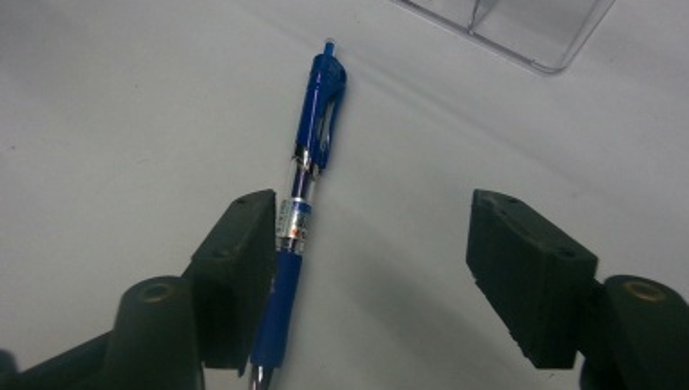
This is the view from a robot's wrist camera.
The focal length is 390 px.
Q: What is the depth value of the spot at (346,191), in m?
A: Around 0.159m.
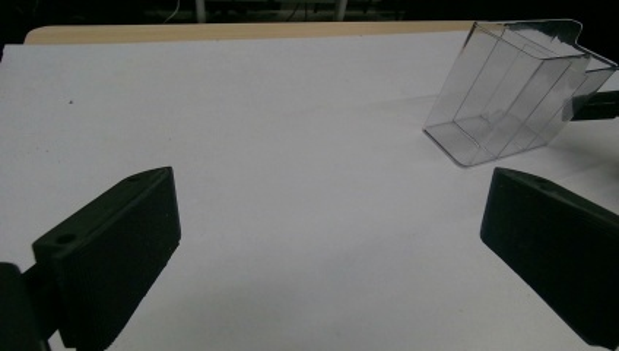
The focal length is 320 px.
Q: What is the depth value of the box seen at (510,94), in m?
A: Around 0.228m.
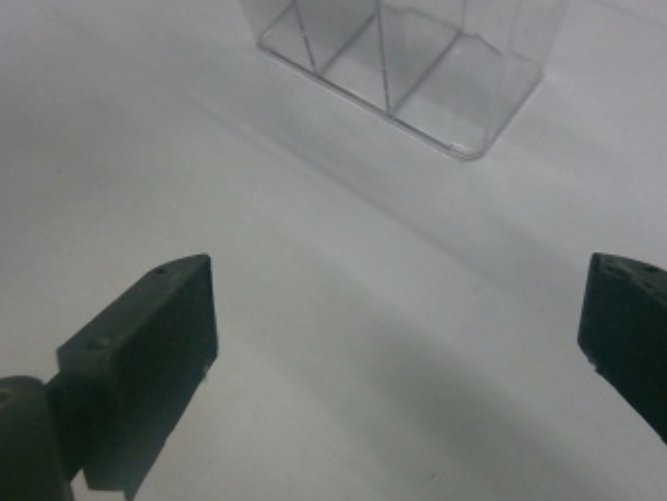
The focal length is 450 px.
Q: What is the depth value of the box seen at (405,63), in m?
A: Around 0.207m.
